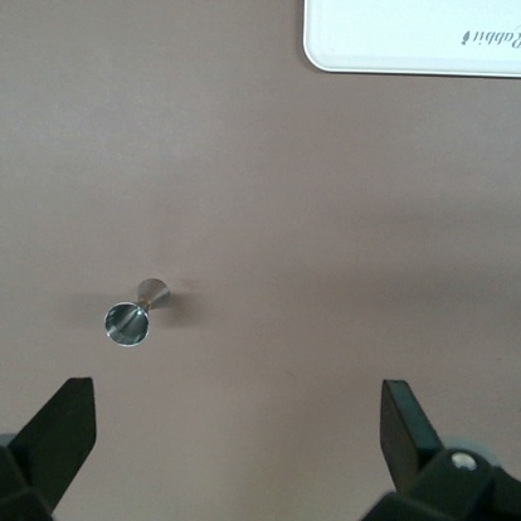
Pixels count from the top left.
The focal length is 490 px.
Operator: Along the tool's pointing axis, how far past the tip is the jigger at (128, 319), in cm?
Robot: Around 33.9 centimeters to go.
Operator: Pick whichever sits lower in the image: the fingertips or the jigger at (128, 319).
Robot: In the image, the fingertips appear lower than the jigger at (128, 319).
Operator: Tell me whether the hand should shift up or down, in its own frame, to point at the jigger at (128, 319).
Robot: Shift down.
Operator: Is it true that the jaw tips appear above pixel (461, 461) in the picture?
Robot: Yes.
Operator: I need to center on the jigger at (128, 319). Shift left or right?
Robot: That's left.
